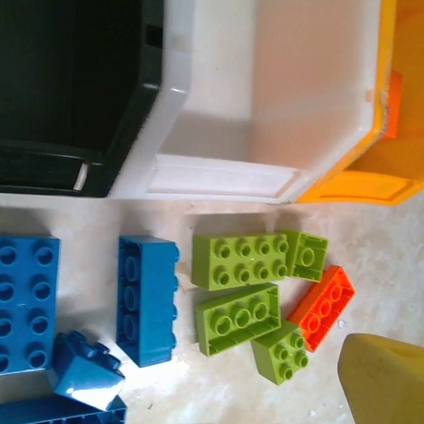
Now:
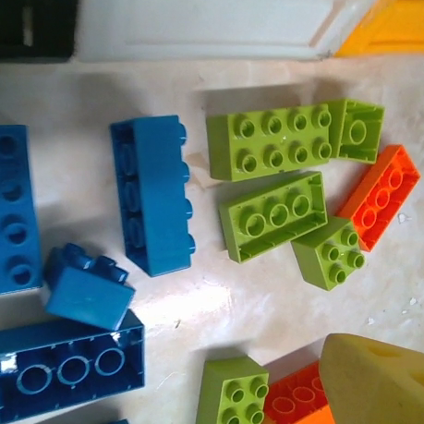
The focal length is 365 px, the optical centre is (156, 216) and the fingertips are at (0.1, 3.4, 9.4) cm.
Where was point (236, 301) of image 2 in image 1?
[201, 388]
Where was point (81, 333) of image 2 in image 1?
[75, 412]
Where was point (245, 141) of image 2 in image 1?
[222, 261]
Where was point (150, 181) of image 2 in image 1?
[148, 289]
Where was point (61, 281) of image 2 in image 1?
[70, 367]
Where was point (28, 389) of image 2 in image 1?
out of view
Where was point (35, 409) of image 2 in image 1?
out of view
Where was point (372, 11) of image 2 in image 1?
[321, 180]
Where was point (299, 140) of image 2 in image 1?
[263, 261]
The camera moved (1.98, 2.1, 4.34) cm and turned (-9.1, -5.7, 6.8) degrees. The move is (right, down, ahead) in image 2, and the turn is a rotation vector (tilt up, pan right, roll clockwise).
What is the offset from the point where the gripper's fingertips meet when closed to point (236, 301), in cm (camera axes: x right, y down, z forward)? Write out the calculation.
Same point in image 1: (201, 388)
Lens distortion: small
With the camera's turn undone = (201, 388) rotated by (9.1, 5.7, -6.8) degrees = (251, 316)
Parallax in x = 251 - 236 = 15 px
Pixels from centre = 251 - 156 = 95 px
Depth = (focal length · move right - pixels from centre · move ahead) / parallax = (365 · 1.98 - 95 · 4.34) / 15 = (722.7 - 412.3) / 15 = 310.4 / 15 = 20.7 cm
Right of the camera = (x - centre x) · depth / focal length = (236 - 156) · 20.7 / 365 = 4.5 cm
Down from the camera = (y - centre y) · depth / focal length = (301 - 216) · 20.7 / 365 = 4.8 cm
From the fingertips = (right, down, depth) - fingertips = (4.5, 4.8, 20.7) - (0.1, 3.4, 9.4) = (4.4, 1.4, 11.3) cm
Between the fingers? no
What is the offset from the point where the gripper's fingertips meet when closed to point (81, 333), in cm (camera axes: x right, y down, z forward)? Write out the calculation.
Same point in image 1: (75, 412)
Lens distortion: small
With the camera's turn undone = (75, 412) rotated by (9.1, 5.7, -6.8) degrees = (135, 346)
Parallax in x = 135 - 81 = 54 px
Pixels from centre = 135 - 156 = -21 px
Depth = (focal length · move right - pixels from centre · move ahead) / parallax = (365 · 1.98 - (-21) · 4.34) / 54 = (722.7 - (-91.14)) / 54 = 813.84 / 54 = 15.1 cm
Right of the camera = (x - centre x) · depth / focal length = (81 - 156) · 15.1 / 365 = -3.1 cm
Down from the camera = (y - centre y) · depth / focal length = (333 - 216) · 15.1 / 365 = 4.8 cm
From the fingertips = (right, down, depth) - fingertips = (-3.1, 4.8, 15.1) - (0.1, 3.4, 9.4) = (-3.2, 1.4, 5.7) cm
Between the fingers? no
